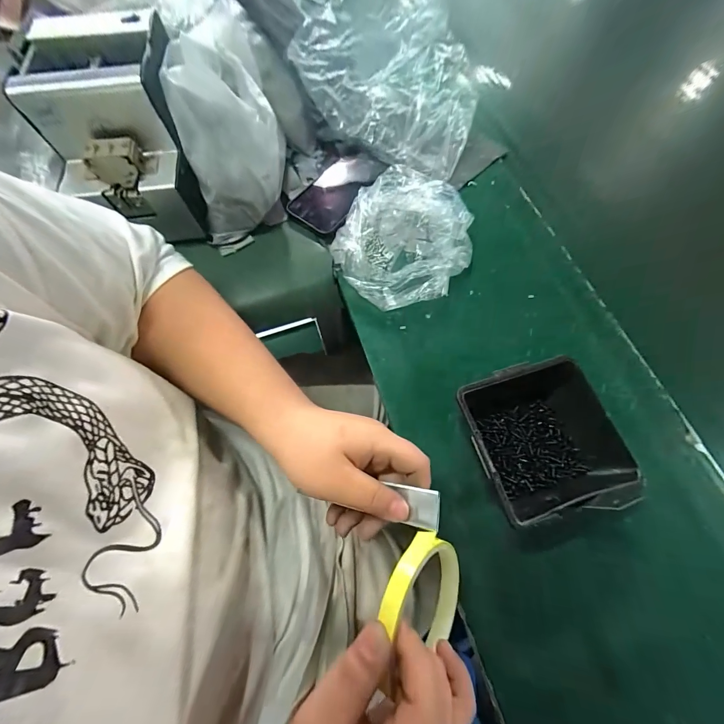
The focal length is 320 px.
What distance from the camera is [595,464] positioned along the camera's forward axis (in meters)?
0.298

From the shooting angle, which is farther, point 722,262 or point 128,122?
point 722,262

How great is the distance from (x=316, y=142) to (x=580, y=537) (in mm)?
567

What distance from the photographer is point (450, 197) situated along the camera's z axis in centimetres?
37.7

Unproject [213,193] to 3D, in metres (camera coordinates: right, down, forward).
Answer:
(-0.168, -0.191, 0.362)

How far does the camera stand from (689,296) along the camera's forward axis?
52.5 cm

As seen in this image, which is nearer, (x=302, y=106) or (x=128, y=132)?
(x=128, y=132)

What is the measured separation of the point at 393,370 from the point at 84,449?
0.261 metres

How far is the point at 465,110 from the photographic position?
49.1 cm

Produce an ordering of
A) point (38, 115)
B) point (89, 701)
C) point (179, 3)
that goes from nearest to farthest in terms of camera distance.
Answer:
point (89, 701) → point (38, 115) → point (179, 3)

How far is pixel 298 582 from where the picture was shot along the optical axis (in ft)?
0.966

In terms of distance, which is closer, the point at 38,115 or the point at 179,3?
the point at 38,115

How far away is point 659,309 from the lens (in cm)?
54.7

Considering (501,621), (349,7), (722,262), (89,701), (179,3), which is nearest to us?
(89,701)

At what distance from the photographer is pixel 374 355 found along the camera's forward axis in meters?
0.360

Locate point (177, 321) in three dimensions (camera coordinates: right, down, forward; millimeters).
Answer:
(-155, -34, 270)

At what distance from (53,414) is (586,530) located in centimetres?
40.2

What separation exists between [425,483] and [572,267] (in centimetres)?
34.3

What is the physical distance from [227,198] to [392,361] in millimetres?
264

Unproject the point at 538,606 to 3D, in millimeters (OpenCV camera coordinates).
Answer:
(149, 207, 272)

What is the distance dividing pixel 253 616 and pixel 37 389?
0.222 meters

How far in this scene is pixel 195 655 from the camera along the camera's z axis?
0.638 feet

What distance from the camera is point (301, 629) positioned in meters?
0.285
